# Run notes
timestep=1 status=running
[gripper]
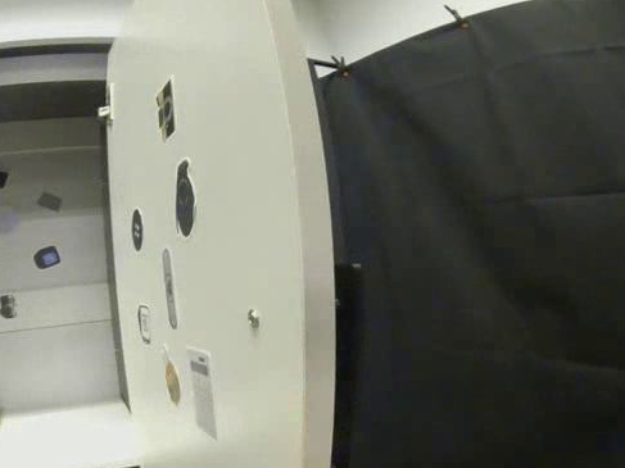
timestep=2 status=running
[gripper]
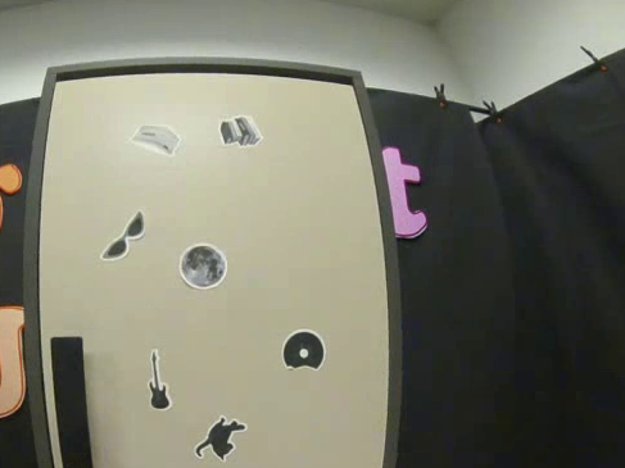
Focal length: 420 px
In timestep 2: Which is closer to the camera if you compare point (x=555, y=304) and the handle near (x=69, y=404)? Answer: The handle near (x=69, y=404)
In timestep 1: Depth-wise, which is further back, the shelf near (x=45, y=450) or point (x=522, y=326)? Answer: Point (x=522, y=326)
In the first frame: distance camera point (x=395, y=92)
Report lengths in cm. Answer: 107 cm
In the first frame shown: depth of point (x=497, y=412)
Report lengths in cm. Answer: 78 cm
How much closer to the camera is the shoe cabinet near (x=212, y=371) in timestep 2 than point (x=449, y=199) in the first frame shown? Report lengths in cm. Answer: 61 cm
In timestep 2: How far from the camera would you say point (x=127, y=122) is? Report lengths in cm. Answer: 37 cm
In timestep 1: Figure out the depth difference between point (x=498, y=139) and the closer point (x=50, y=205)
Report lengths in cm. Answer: 22 cm
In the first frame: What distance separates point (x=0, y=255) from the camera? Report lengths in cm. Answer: 56 cm
